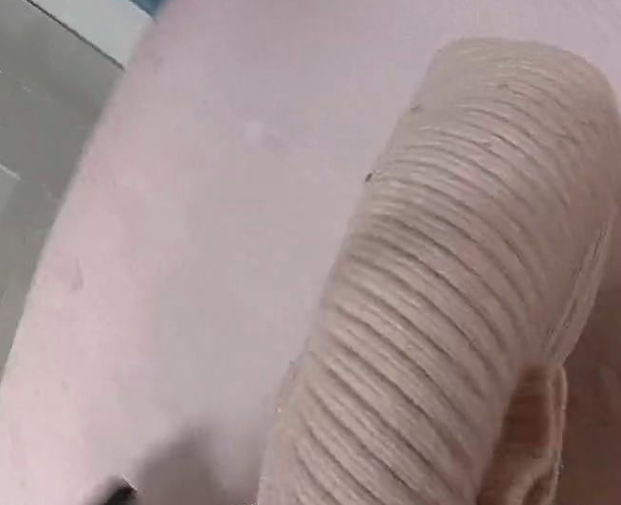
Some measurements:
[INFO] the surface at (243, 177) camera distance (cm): 58.6
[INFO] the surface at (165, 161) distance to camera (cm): 78.5
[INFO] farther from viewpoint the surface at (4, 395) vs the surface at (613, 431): surface at (4, 395)
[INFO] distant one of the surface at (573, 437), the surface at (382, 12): surface at (382, 12)
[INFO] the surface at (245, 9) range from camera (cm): 93.1
